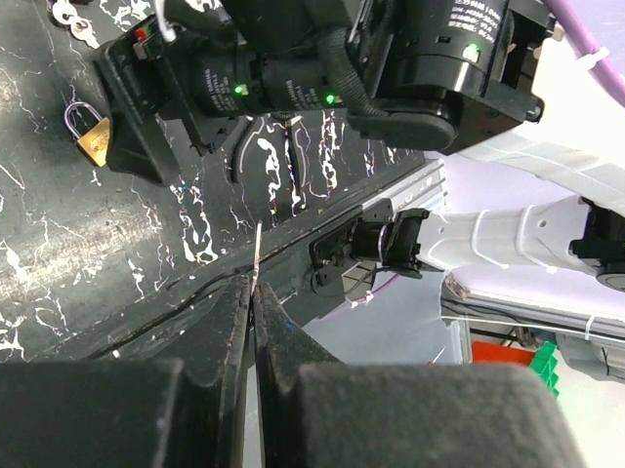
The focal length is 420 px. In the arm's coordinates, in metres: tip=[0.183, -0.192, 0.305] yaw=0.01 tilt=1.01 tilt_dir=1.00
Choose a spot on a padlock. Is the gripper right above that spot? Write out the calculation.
Padlock: pixel (93, 141)
Spot straight below the gripper: (34, 234)
Gap right in the picture ≈ 0.051 m
Gap up in the picture ≈ 0.083 m
Picture right, in the arm's axes = (cos(yaw), sin(yaw)) = (cos(0.01), sin(0.01)) = (1.000, 0.010)
Picture up, in the arm's axes = (-sin(yaw), cos(yaw)) = (-0.010, 1.000)
Move = gap right × picture right + gap up × picture up = 0.051 × (1.000, 0.010) + 0.083 × (-0.010, 1.000) = (0.050, 0.084) m
New position = tip + move = (0.183, -0.192) + (0.050, 0.084) = (0.233, -0.108) m
Distance to move = √(0.050² + 0.084²) = 0.098 m
Lined up (within 0.02 m)? 0.098 ≥ 0.02, so no
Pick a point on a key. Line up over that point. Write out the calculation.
Key: pixel (82, 26)
Spot straight below the gripper: (34, 234)
Gap right in the picture ≈ 0.046 m
Gap up in the picture ≈ 0.187 m
Picture right, in the arm's axes = (cos(yaw), sin(yaw)) = (cos(0.01), sin(0.01)) = (1.000, 0.010)
Picture up, in the arm's axes = (-sin(yaw), cos(yaw)) = (-0.010, 1.000)
Move = gap right × picture right + gap up × picture up = 0.046 × (1.000, 0.010) + 0.187 × (-0.010, 1.000) = (0.044, 0.187) m
New position = tip + move = (0.183, -0.192) + (0.044, 0.187) = (0.227, -0.005) m
Distance to move = √(0.044² + 0.187²) = 0.192 m
Lined up before moving (within 0.02 m)? 0.192 ≥ 0.02, so no
